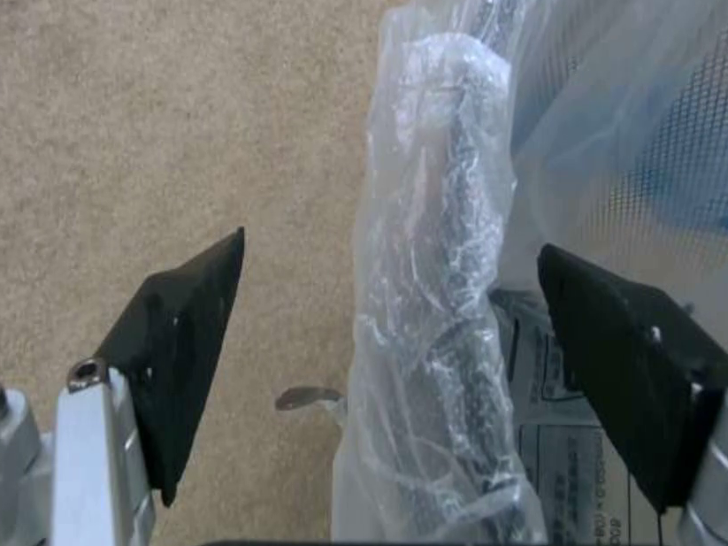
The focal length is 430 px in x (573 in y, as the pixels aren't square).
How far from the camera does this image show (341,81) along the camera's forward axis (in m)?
0.385

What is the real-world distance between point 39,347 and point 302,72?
263 millimetres

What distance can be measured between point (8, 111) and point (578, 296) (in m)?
0.428

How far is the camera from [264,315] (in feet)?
1.078

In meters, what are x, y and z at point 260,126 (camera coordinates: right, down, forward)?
(-0.089, -0.095, 0.369)

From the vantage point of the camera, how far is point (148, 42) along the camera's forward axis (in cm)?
37.5

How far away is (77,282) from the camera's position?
31.6 centimetres

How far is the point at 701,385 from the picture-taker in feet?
0.267

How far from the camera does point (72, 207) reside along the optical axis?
33.0 centimetres

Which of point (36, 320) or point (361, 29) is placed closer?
point (36, 320)

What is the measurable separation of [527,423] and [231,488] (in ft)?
0.705

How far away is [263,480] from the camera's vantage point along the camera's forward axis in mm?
299

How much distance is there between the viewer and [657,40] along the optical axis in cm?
17.1

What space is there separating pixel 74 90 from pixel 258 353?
0.768 ft

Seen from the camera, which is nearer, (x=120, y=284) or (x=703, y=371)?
(x=703, y=371)

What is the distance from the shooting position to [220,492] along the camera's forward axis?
0.293 metres

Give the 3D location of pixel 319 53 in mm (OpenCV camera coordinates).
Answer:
(-40, -151, 390)

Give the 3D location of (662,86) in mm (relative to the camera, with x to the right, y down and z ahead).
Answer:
(129, -60, 184)

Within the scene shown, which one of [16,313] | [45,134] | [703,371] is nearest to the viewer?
[703,371]

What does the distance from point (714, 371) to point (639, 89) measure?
13.6 centimetres

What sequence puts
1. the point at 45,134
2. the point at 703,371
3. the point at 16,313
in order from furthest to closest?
the point at 45,134 > the point at 16,313 > the point at 703,371

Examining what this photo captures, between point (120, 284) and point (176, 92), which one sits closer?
point (120, 284)

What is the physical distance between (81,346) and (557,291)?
0.318 meters
